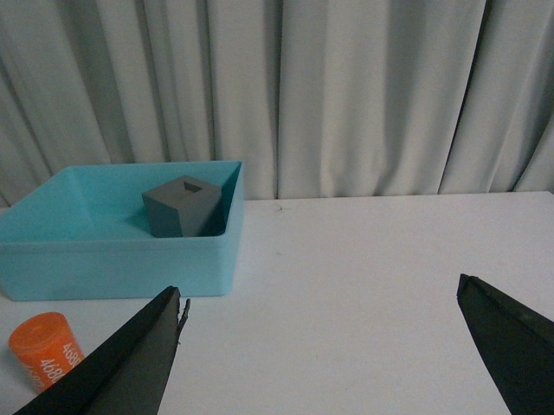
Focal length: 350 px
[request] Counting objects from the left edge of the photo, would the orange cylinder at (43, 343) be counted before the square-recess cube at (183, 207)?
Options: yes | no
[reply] yes
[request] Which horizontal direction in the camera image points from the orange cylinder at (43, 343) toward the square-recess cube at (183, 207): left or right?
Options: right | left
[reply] right
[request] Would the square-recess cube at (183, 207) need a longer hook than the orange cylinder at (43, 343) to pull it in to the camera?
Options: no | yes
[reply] yes
